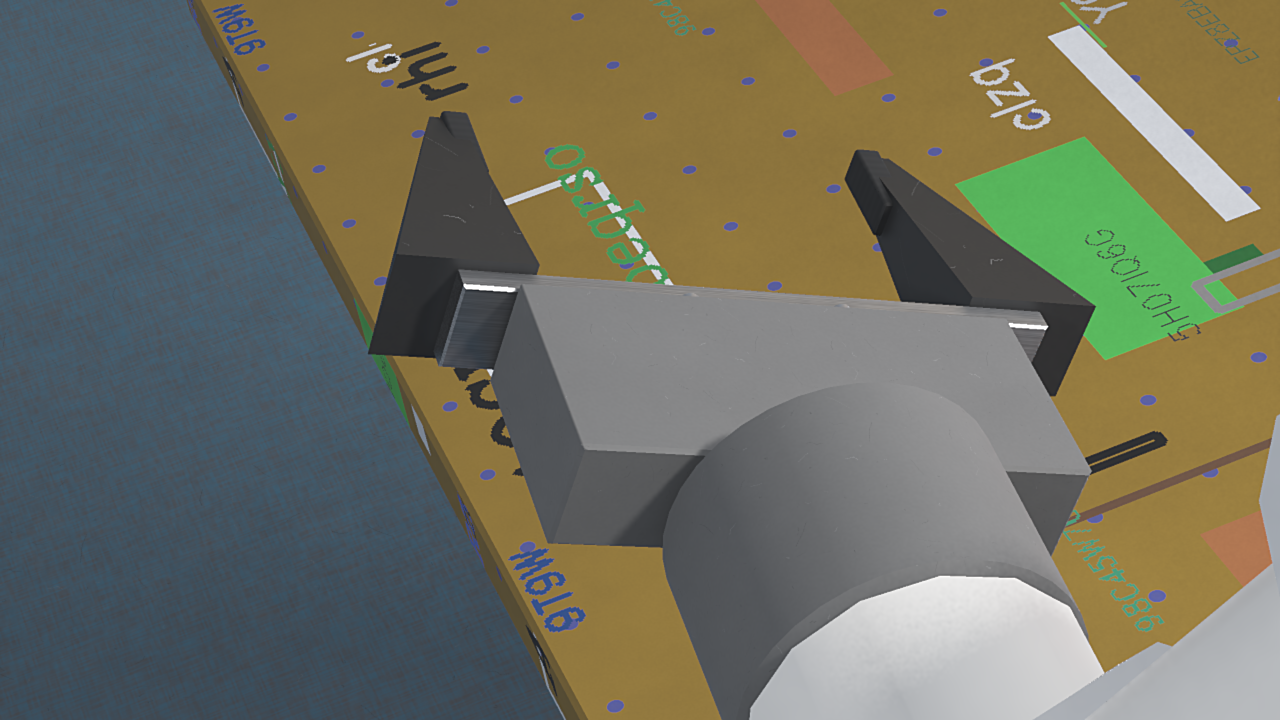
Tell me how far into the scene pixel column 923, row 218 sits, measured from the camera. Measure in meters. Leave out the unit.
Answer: 0.69
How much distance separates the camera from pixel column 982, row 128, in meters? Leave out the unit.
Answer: 1.19
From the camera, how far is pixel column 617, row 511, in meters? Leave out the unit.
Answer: 0.59
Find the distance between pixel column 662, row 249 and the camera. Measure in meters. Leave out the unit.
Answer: 1.16
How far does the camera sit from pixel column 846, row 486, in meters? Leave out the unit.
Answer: 0.56
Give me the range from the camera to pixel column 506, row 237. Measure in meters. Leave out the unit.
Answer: 0.63
